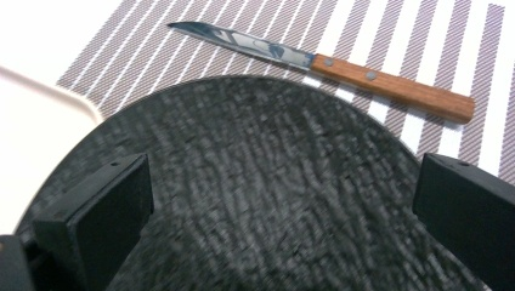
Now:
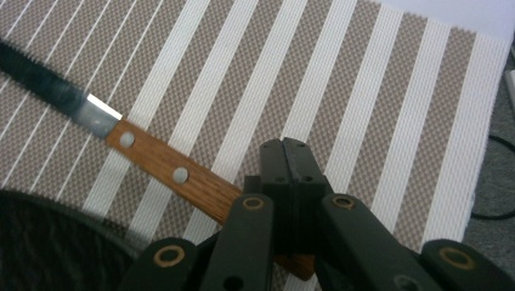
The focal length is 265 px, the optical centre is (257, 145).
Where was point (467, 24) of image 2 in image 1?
out of view
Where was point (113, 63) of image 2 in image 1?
[298, 25]
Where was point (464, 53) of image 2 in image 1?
out of view
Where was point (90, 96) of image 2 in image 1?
[288, 46]
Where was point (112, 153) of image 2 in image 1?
[306, 77]
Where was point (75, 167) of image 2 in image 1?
hidden
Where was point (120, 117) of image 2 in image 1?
[312, 54]
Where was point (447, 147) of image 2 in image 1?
out of view
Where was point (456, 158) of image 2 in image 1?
out of view
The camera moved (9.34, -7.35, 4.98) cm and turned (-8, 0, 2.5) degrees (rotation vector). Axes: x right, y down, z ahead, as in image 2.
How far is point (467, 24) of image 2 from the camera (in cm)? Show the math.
Match in image 1: out of view, so can't triangulate
Depth by eye ≈ 12.4 cm
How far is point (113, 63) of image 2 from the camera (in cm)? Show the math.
Match in image 1: (298, 25)
Lens distortion: small
Without the rotation = (298, 25) rotated by (8, 0, -2.5) degrees = (295, -25)
Parallax in x = 295 − 113 = 182 px
Pixels from centre = 295 − 257 = 38 px
Depth = (focal length × move right − pixels from centre × move ahead) / parallax = (265 × 9.34 − 38 × 4.98) / 182 = (2475.1 − 189.24) / 182 = 2285.86 / 182 = 12.6 cm
